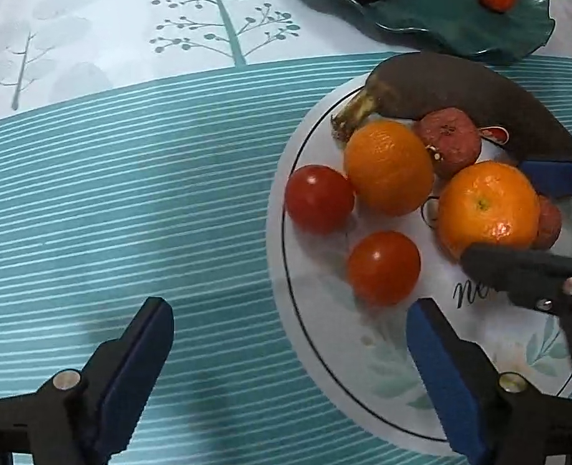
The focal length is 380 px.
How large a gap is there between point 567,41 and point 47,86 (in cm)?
39.8

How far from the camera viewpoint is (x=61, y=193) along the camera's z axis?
0.152 m

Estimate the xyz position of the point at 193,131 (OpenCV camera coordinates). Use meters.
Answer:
(-0.043, -0.046, 0.169)

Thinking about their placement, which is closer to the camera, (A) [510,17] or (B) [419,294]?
(B) [419,294]

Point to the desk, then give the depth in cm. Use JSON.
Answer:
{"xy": [38, 187], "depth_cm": 15.2}

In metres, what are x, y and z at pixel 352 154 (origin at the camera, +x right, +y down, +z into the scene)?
(0.026, -0.029, 0.142)

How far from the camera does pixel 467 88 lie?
0.161m

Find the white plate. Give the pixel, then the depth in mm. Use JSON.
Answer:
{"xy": [387, 381], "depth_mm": 145}

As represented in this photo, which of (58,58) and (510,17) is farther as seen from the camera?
(510,17)

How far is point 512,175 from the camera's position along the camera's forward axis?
0.137 metres

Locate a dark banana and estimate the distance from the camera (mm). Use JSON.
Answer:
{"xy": [468, 94], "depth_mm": 162}

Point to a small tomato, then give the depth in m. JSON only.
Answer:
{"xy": [382, 267], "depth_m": 0.136}

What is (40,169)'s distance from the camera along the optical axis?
15.4 cm

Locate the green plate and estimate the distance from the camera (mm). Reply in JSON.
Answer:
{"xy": [524, 25], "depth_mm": 211}

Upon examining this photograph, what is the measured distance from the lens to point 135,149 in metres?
0.163

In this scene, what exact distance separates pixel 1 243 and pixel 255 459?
0.144 m

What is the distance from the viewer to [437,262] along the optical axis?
0.534 feet

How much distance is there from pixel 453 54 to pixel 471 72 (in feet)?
0.124

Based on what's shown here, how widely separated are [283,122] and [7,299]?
15.3 centimetres

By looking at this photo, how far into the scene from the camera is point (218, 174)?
0.537ft

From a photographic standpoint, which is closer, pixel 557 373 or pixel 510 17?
pixel 557 373

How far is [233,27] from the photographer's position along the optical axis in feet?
0.628
